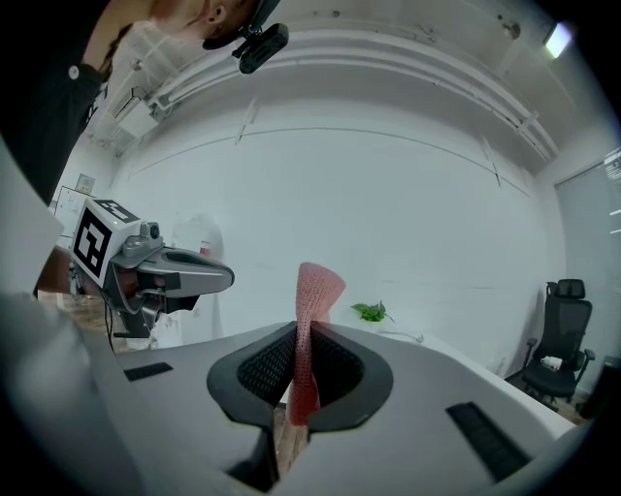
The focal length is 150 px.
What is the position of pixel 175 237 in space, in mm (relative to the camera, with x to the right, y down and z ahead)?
(-1212, -89, 1027)

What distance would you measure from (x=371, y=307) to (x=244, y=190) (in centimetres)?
118.3

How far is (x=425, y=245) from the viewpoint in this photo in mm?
808

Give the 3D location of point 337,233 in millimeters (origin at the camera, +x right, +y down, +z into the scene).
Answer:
(160, -85, 888)

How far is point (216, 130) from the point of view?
1.110 m

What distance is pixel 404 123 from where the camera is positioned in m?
0.894

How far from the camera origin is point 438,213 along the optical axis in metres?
0.813

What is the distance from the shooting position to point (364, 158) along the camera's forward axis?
36.08 inches

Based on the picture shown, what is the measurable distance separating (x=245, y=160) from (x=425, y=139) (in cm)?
149.6

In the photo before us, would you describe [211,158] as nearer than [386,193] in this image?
No

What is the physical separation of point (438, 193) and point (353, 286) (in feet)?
2.989

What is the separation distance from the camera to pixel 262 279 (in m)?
0.909

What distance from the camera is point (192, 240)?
100.1 cm

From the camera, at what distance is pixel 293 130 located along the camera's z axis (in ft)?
3.333

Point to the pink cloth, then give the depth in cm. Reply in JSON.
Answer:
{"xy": [313, 290], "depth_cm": 10.3}

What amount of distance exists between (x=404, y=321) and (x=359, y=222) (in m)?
0.687

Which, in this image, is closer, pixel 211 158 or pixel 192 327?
pixel 192 327
